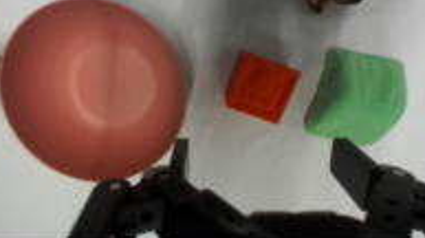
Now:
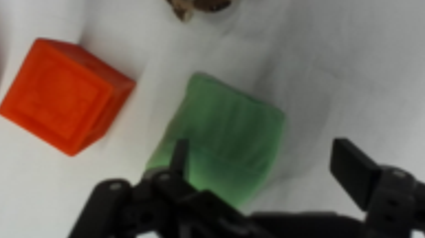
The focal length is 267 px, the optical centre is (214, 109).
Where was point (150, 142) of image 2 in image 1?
[302, 105]
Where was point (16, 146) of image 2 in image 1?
[209, 128]
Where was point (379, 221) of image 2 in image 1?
on the gripper
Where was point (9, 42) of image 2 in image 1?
[194, 58]
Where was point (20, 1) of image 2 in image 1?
[197, 27]
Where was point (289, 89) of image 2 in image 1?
[402, 44]
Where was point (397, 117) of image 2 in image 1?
out of view
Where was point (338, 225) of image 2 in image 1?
on the gripper
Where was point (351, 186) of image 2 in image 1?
on the gripper
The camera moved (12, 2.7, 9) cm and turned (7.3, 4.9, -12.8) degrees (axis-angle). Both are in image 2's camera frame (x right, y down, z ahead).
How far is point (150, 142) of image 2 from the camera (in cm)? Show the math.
In image 1: (302, 105)
Lens distortion: small
Corrected for the turn = (302, 105) rotated by (-7.3, -4.9, 12.8) degrees = (273, 155)
Parallax in x = 273 − 150 = 123 px
Pixels from centre = 273 − 214 = 59 px
Depth = (focal length × move right − pixels from centre × move ahead) ÷ parallax = (267 × 12 − 59 × 9) ÷ 123 = (3204 − 531) ÷ 123 = 2673 ÷ 123 = 21.7 cm
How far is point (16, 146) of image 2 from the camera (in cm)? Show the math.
In image 1: (209, 128)
Lens distortion: small
Corrected for the turn = (209, 128) rotated by (-7.3, -4.9, 12.8) degrees = (178, 158)
Parallax in x = 178 − 16 = 162 px
Pixels from centre = 178 − 214 = -36 px
Depth = (focal length × move right − pixels from centre × move ahead) ÷ parallax = (267 × 12 − (-36) × 9) ÷ 162 = (3204 − (-324)) ÷ 162 = 3528 ÷ 162 = 21.8 cm
